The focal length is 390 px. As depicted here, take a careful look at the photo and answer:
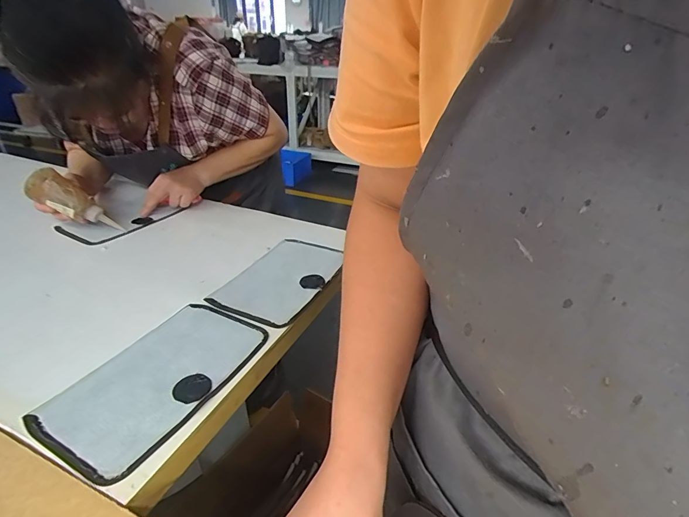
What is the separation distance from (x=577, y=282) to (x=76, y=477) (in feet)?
1.34

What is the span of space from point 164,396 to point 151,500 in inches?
3.72

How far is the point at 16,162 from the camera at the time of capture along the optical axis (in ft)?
3.45

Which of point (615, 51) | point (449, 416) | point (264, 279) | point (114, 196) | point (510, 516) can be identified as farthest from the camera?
point (114, 196)

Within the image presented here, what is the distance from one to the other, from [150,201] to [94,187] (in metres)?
0.20

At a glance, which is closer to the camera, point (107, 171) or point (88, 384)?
point (88, 384)

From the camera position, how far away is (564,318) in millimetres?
117

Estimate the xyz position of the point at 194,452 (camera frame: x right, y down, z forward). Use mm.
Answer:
(-146, 188, 375)

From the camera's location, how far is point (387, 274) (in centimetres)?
28.7

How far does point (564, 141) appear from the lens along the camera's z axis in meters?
0.11

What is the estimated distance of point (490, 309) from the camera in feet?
0.45

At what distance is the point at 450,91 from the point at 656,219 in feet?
0.31

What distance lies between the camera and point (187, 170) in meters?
0.81

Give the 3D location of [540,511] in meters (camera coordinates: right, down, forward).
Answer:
(0.105, 0.135, 0.207)

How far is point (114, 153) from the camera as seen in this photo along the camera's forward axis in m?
0.81

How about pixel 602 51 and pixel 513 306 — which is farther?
pixel 513 306

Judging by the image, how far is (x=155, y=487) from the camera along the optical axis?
13.35 inches

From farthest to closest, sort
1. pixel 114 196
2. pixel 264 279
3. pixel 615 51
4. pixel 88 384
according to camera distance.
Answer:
pixel 114 196
pixel 264 279
pixel 88 384
pixel 615 51

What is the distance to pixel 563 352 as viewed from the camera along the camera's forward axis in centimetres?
11.9

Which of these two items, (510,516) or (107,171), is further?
(107,171)

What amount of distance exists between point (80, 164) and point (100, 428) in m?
0.76

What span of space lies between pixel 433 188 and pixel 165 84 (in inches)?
28.39

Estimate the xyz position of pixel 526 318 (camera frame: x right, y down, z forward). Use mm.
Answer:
(59, 20, 126)
